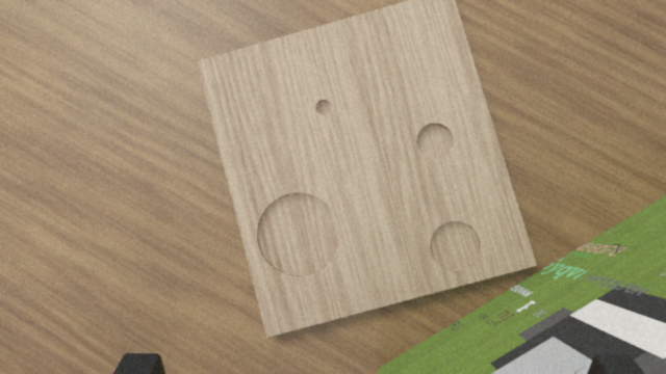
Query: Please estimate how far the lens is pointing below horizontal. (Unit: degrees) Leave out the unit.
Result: 85
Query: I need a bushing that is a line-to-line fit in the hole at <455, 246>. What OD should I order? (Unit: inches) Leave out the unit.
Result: 1.1
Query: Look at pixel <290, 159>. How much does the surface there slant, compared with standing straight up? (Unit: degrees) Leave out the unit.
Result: 90
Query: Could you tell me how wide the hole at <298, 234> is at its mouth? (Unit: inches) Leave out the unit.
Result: 1.8
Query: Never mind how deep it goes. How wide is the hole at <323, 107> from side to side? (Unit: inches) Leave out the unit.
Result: 0.3
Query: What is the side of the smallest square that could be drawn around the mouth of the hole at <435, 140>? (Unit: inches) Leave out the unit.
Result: 0.8
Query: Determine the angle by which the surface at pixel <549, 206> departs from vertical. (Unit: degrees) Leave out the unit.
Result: 90
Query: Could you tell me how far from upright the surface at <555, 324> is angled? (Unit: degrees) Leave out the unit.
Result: 0
